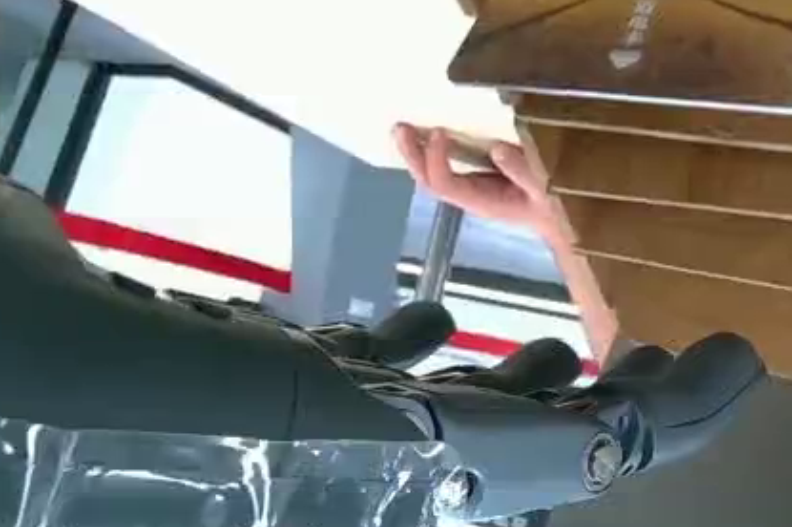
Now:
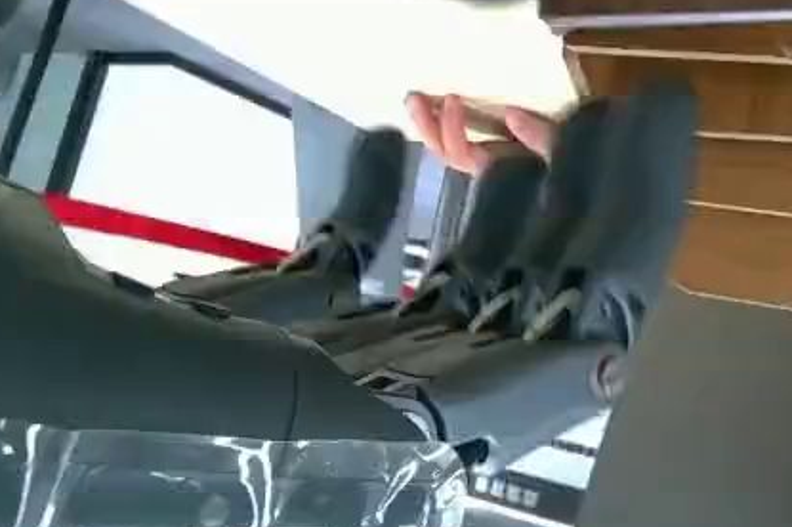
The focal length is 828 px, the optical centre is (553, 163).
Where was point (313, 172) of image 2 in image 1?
[308, 195]
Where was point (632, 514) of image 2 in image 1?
out of view
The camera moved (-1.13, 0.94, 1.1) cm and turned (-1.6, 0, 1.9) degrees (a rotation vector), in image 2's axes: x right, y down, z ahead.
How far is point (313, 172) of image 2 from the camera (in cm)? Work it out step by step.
Match in image 1: (308, 195)
Lens distortion: small
Corrected for the turn = (308, 195) rotated by (1.6, 0, -1.9) degrees = (309, 180)
Disparity in y = 180 - 172 = 8 px, too small to triangulate
Estimated depth ≈ 151.1 cm
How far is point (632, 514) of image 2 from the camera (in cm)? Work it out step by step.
Match in image 1: out of view, so can't triangulate
Estimated depth ≈ 29.5 cm
